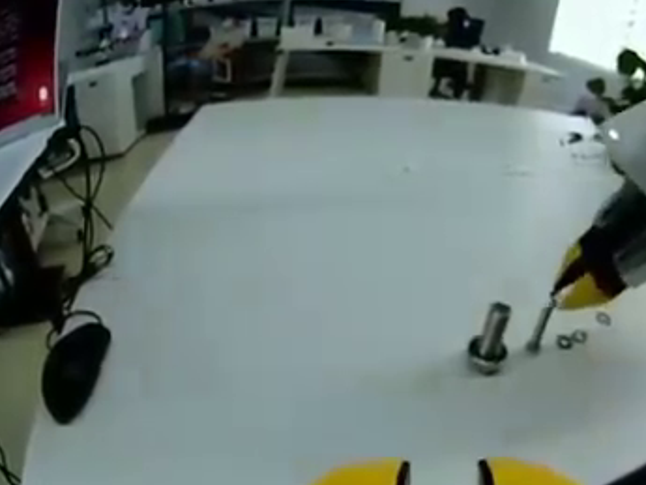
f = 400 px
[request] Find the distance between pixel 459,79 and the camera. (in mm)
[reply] 3727
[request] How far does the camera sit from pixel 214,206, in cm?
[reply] 59.9
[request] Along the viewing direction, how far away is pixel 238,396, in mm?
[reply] 318
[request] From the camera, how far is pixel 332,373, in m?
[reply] 0.334
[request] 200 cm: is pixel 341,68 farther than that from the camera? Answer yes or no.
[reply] Yes.
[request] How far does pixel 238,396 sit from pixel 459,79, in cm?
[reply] 412.6
